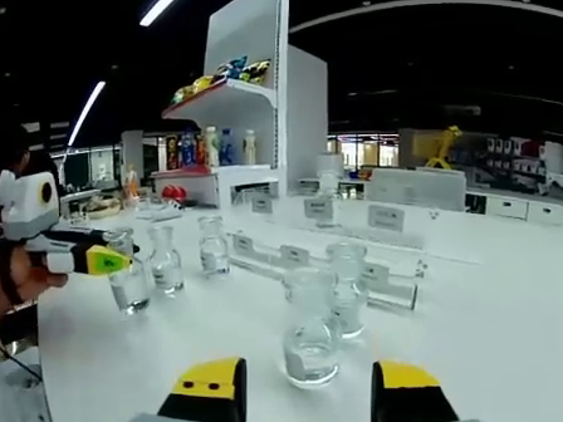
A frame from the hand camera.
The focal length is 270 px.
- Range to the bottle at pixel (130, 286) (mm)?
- 251 millimetres.
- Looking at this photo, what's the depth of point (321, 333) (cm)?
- 16.6 centimetres.
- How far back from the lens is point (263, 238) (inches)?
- 16.5 inches.
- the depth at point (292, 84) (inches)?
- 120.9 inches.
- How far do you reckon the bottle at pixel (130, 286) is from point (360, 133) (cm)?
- 563.1 centimetres.
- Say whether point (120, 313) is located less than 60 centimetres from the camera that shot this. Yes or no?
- Yes.
